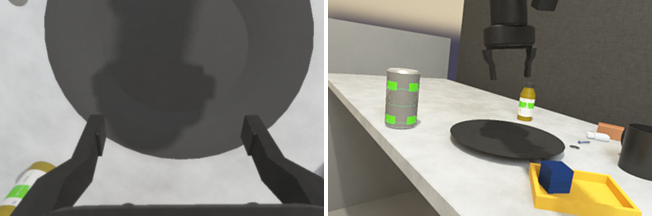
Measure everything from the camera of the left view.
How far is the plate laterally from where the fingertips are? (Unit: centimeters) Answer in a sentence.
In the left-right direction, the plate is displaced from the claw by 1.2 cm to the right.

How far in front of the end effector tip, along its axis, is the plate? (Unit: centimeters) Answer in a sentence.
Projected onto the approach axis, the distance from the fingertips to the plate comes to 13.2 cm.

